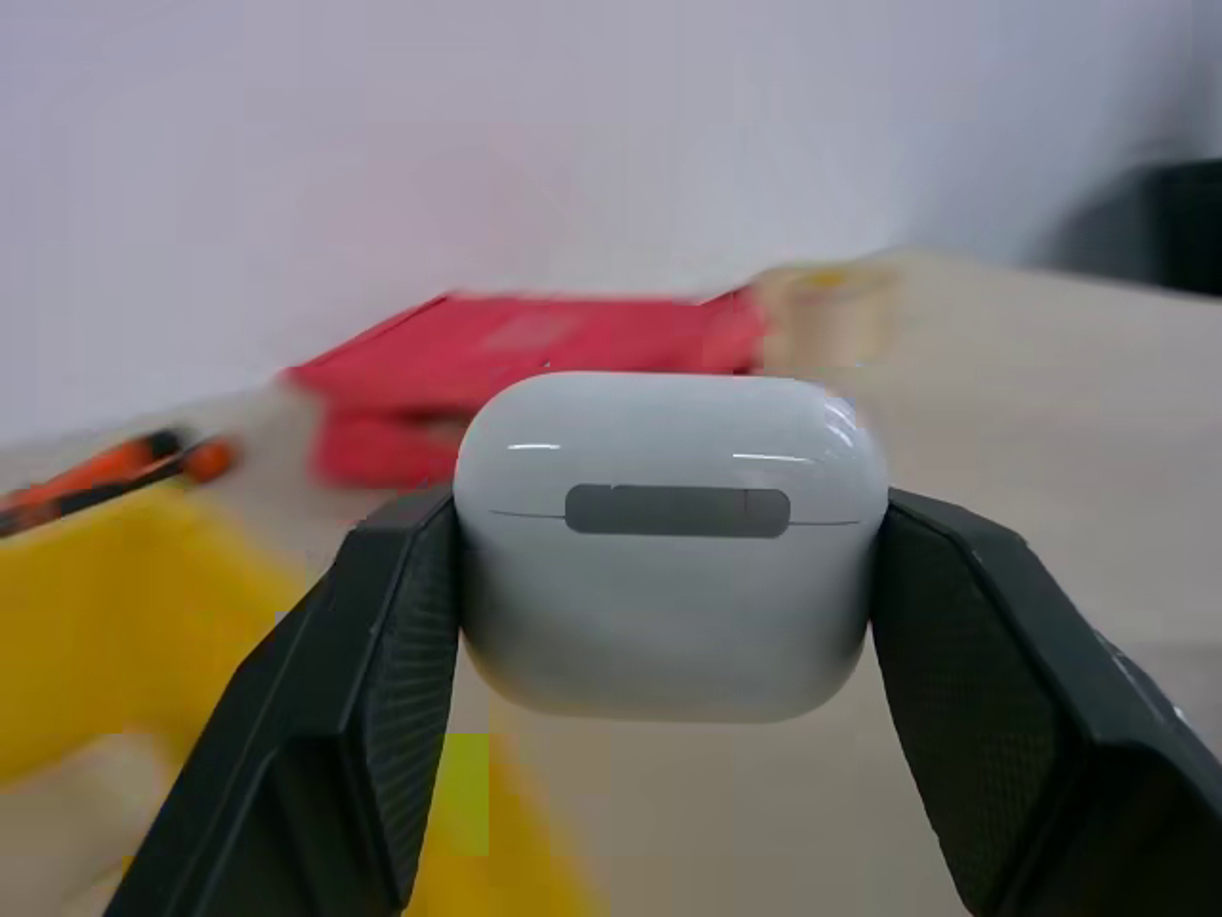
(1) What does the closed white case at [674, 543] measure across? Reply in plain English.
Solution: I'd put it at 4.8 cm.
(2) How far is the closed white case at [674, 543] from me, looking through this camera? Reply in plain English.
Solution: Looks like 8.6 cm.
